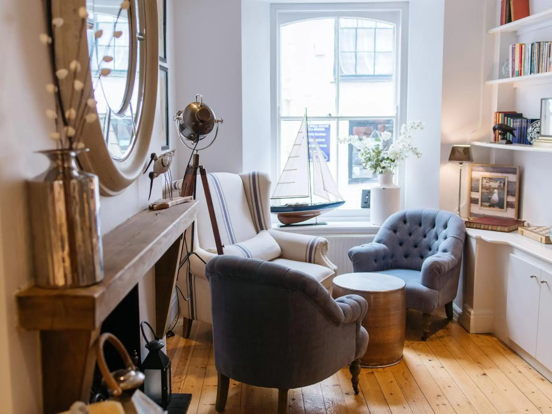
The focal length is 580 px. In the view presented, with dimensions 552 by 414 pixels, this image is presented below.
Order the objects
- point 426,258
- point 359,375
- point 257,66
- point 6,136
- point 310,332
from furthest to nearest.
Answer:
point 257,66 → point 426,258 → point 359,375 → point 310,332 → point 6,136

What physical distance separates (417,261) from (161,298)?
7.91ft

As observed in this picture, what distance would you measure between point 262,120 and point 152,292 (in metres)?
2.78

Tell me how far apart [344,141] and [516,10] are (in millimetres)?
1655

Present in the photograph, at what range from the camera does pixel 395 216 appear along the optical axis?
4428 mm

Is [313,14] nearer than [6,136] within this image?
No

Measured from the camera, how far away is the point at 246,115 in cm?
472

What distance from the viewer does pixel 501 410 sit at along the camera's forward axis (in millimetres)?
3001

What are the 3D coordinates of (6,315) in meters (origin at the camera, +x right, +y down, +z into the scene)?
(-0.54, 0.22, 1.16)

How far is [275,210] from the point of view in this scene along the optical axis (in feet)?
15.6

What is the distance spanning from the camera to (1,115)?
1.13m

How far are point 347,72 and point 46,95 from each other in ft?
13.6

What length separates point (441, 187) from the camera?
178 inches

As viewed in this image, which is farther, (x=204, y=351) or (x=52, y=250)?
(x=204, y=351)

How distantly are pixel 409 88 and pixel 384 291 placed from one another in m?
2.36

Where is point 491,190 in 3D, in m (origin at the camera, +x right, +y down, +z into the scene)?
(1.60, -0.12, 4.34)

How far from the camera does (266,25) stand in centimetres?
499

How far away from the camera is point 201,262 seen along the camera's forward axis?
12.2ft

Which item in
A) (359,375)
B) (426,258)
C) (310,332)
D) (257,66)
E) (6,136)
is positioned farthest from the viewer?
(257,66)

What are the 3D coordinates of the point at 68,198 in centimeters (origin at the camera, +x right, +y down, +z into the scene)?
(-43, -2, 120)

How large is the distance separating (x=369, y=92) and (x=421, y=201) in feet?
3.67

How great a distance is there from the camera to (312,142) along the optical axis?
4.83 metres

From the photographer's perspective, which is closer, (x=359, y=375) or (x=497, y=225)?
(x=359, y=375)
